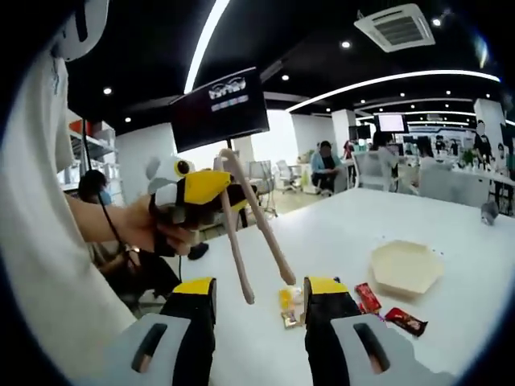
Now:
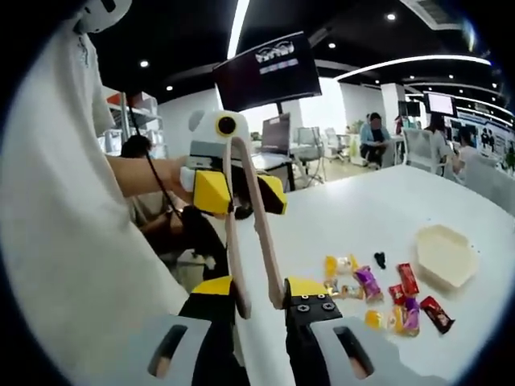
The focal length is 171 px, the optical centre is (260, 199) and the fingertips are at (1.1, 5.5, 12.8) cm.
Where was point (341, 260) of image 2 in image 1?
[296, 291]
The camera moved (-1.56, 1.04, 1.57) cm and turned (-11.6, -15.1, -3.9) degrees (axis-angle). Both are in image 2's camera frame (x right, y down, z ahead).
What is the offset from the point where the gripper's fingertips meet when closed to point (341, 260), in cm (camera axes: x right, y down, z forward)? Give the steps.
Same point in image 1: (296, 291)
Lens distortion: too large to triangulate
Depth ≈ 30.0 cm
Right of the camera ≈ 16.3 cm
Down from the camera ≈ 12.4 cm
From the fingertips = (right, down, depth) - fingertips = (16.3, 12.4, 30.0) - (1.1, 5.5, 12.8) = (15.2, 6.9, 17.2) cm
Between the fingers? no
